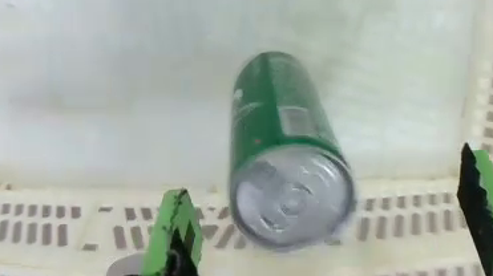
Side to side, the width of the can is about 47 millimeters.
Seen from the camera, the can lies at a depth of 187 millimeters.
